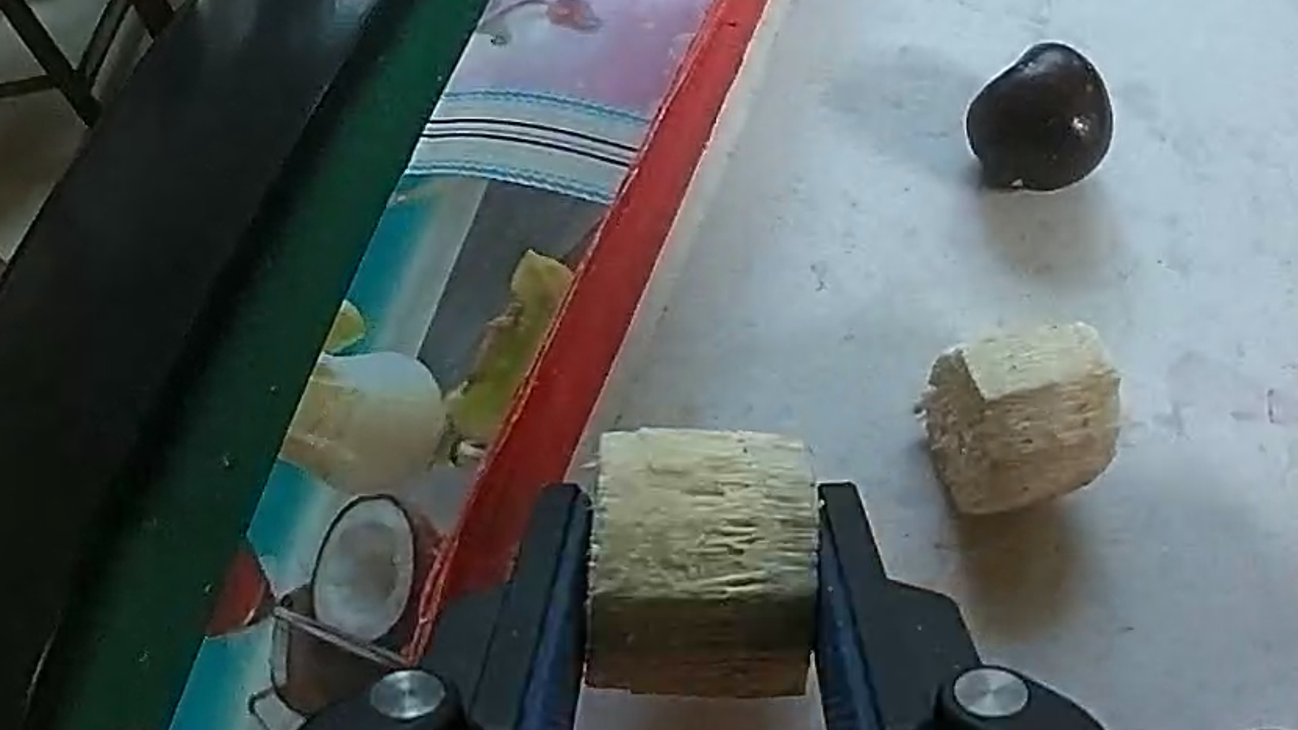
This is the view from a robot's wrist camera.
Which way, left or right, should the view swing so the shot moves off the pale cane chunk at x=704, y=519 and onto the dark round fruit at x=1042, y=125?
Right.

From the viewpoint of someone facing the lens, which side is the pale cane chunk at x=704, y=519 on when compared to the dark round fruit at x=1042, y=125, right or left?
Right.

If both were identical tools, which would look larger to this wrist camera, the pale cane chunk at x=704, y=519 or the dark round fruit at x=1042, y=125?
The pale cane chunk.

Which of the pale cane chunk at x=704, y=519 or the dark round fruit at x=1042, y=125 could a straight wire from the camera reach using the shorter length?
The pale cane chunk.

